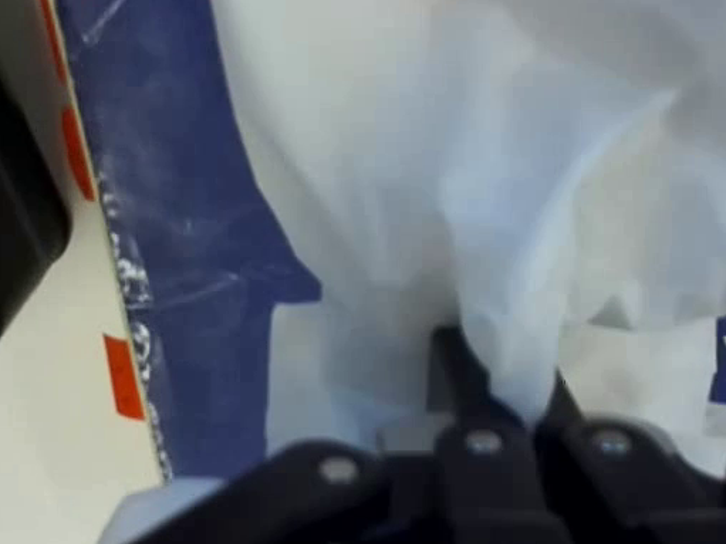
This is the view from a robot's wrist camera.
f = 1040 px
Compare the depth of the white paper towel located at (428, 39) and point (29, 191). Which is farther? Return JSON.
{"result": "point (29, 191)"}

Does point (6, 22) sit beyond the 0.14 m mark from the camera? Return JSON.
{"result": true}

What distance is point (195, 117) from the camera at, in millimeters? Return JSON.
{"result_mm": 256}

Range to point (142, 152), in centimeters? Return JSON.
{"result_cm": 26}

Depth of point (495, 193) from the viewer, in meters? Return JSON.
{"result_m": 0.15}

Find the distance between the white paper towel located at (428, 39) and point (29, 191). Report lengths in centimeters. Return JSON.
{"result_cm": 16}

